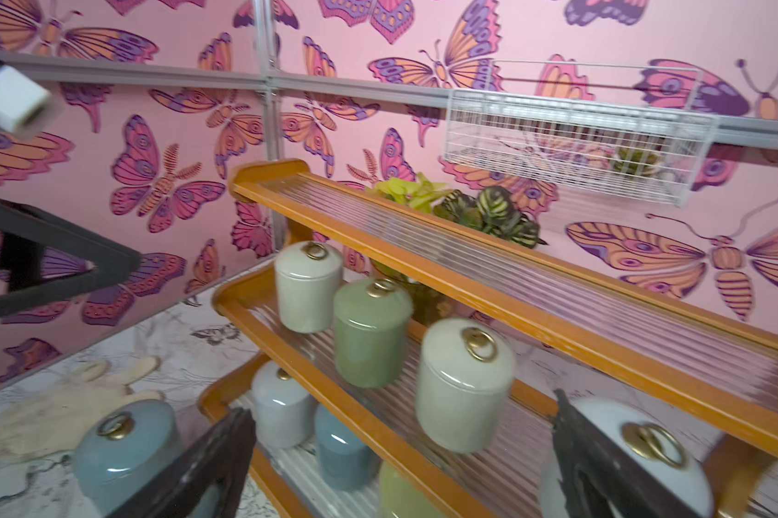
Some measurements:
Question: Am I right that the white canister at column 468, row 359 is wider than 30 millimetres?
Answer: yes

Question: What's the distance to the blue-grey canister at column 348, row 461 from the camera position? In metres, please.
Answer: The blue-grey canister at column 348, row 461 sits about 0.332 metres away.

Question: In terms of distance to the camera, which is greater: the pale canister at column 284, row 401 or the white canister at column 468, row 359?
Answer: That would be the pale canister.

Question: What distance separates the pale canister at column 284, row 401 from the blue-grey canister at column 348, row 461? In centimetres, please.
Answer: The distance is about 9.5 centimetres.

